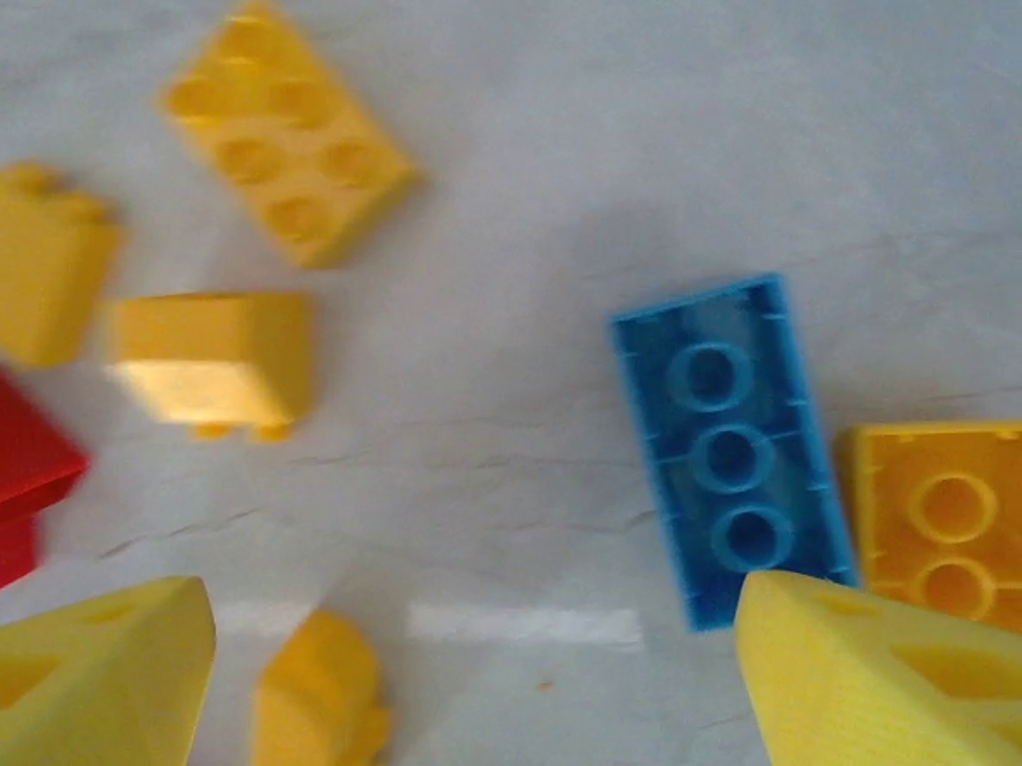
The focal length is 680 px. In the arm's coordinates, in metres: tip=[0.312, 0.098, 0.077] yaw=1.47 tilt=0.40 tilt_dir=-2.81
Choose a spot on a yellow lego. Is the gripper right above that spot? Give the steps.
Yellow lego: at (259, 106)
Spot straight below the gripper: (520, 480)
Gap right in the picture ≈ -0.049 m
Gap up in the picture ≈ 0.080 m
Picture right, in the arm's axes = (cos(yaw), sin(yaw)) = (cos(1.47), sin(1.47)) = (0.101, 0.995)
Picture up, in the arm's axes = (-sin(yaw), cos(yaw)) = (-0.995, 0.101)
Move = gap right × picture right + gap up × picture up = -0.049 × (0.101, 0.995) + 0.080 × (-0.995, 0.101) = (-0.085, -0.041) m
Goal = tip + move = (0.312, 0.098) + (-0.085, -0.041) = (0.227, 0.057) m
Distance to move = √((-0.085)² + (-0.041)²) = 0.094 m
Lined up (within 0.02 m)? 0.094 ≥ 0.02, so no
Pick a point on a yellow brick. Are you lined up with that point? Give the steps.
Yellow brick: at (214, 361)
Spot straight below the gripper: (520, 480)
Gap right in the picture ≈ -0.056 m
Gap up in the picture ≈ 0.030 m
Picture right, in the arm's axes = (cos(yaw), sin(yaw)) = (cos(1.47), sin(1.47)) = (0.101, 0.995)
Picture up, in the arm's axes = (-sin(yaw), cos(yaw)) = (-0.995, 0.101)
Move = gap right × picture right + gap up × picture up = -0.056 × (0.101, 0.995) + 0.030 × (-0.995, 0.101) = (-0.036, -0.053) m
Goal = tip + move = (0.312, 0.098) + (-0.036, -0.053) = (0.276, 0.045) m
Distance to move = √((-0.036)² + (-0.053)²) = 0.064 m
Lined up (within 0.02 m)? 0.064 ≥ 0.02, so no
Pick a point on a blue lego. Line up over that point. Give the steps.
Blue lego: at (708, 359)
Spot straight below the gripper: (520, 480)
Gap right in the picture ≈ 0.038 m
Gap up in the picture ≈ 0.030 m
Picture right, in the arm's axes = (cos(yaw), sin(yaw)) = (cos(1.47), sin(1.47)) = (0.101, 0.995)
Picture up, in the arm's axes = (-sin(yaw), cos(yaw)) = (-0.995, 0.101)
Move = gap right × picture right + gap up × picture up = 0.038 × (0.101, 0.995) + 0.030 × (-0.995, 0.101) = (-0.026, 0.041) m
Goal = tip + move = (0.312, 0.098) + (-0.026, 0.041) = (0.286, 0.139) m
Distance to move = √((-0.026)² + 0.041²) = 0.049 m
Lined up before moving (within 0.02 m)? 0.049 ≥ 0.02, so no
